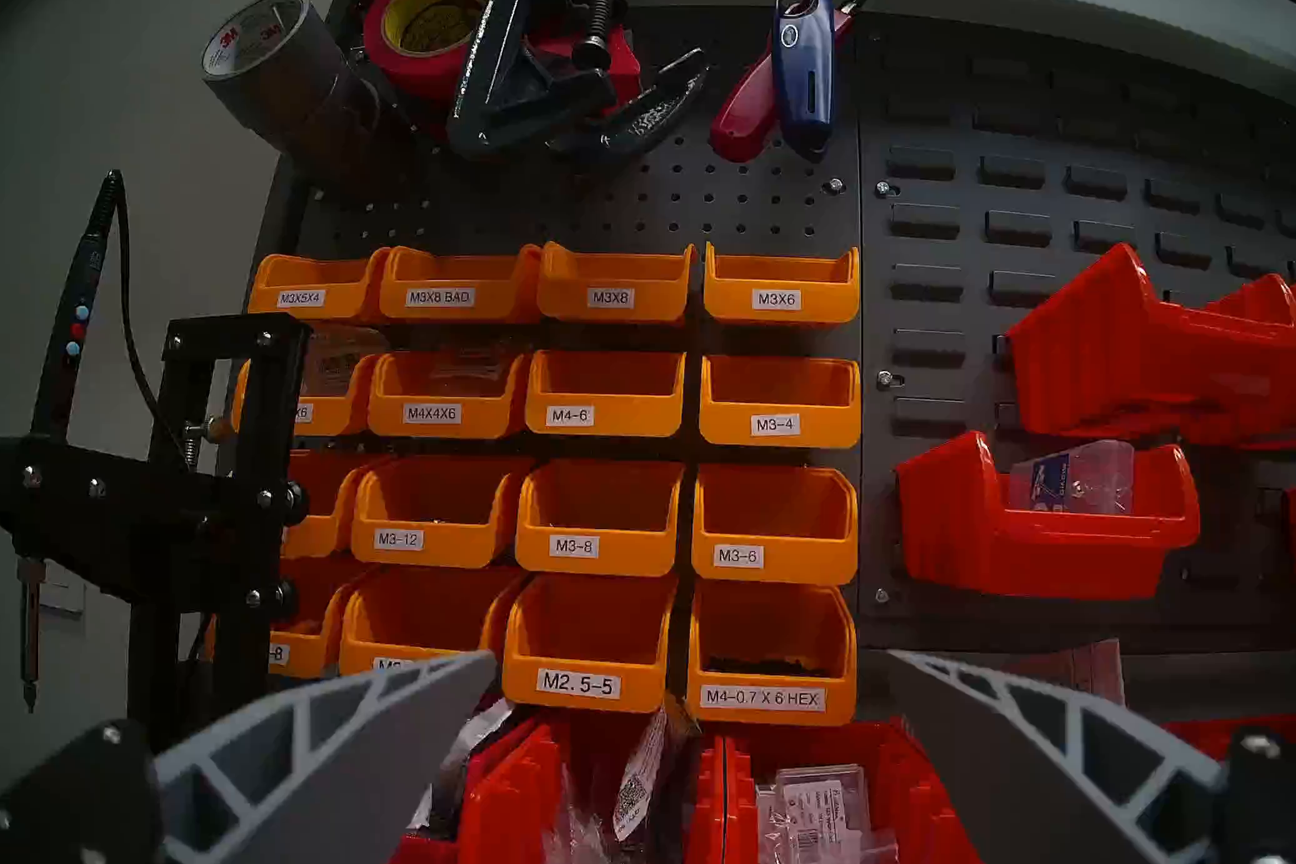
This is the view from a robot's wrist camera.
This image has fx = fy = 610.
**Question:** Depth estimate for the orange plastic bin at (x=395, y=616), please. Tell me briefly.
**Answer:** About 0.375 meters.

